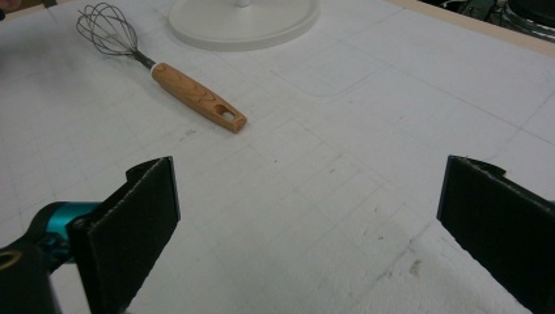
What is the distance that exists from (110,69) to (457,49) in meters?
0.394

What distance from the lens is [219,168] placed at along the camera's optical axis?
8.85 inches

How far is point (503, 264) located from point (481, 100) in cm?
23.7

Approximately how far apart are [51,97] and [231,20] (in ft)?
0.736

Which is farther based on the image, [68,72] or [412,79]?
[68,72]

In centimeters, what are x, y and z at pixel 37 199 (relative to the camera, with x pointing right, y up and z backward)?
(-18.3, -3.3, -21.6)

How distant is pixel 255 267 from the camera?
173mm

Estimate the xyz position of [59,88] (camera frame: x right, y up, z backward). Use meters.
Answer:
(-0.239, 0.075, -0.311)

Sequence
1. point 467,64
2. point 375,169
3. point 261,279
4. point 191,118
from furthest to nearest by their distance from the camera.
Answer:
point 467,64
point 191,118
point 375,169
point 261,279

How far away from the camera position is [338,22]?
0.369 m

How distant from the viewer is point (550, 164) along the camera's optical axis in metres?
0.208

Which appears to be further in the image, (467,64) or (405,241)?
(467,64)

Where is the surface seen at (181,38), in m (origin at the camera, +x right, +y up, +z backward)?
(-0.121, 0.150, -0.359)

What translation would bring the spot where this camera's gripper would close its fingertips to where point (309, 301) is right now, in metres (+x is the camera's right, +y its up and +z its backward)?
(0.009, -0.075, -0.047)

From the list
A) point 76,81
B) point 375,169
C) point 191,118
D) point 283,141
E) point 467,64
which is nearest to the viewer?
point 375,169

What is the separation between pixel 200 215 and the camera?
199 millimetres

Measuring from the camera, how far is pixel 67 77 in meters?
0.323

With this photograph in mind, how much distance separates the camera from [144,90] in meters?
0.298

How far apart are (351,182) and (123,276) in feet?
0.558

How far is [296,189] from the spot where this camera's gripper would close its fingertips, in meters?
0.097

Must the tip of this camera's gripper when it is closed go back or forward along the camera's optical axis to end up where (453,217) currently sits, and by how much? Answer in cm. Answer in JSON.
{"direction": "back", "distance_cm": 2.3}

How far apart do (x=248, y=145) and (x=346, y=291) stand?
131 mm

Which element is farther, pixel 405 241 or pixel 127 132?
pixel 127 132

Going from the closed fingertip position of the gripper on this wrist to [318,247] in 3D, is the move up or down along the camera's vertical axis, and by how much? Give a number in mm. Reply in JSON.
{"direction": "down", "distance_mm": 51}

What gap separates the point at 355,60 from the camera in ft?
1.018

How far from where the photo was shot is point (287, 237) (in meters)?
0.184
